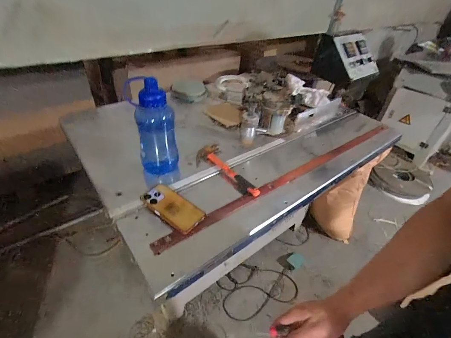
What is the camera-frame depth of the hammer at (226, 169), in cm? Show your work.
Edges: (198, 151), (260, 193)
Physical span across the view ≈ 23.2 cm
Span in pixels = √((260 − 198)² + (193 − 151)²) = 75 px
Focal length ≈ 250 px
Depth = focal length × physical span ÷ span in pixels = 250 × 23.2 ÷ 75 = 77.3 cm
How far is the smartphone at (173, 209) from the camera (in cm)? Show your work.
Edges: (147, 191), (196, 225)
Physical span across the view ≈ 15.4 cm
Span in pixels = √((196 − 147)² + (225 − 191)²) = 60 px
Depth = focal length × physical span ÷ span in pixels = 250 × 15.4 ÷ 60 = 64.2 cm
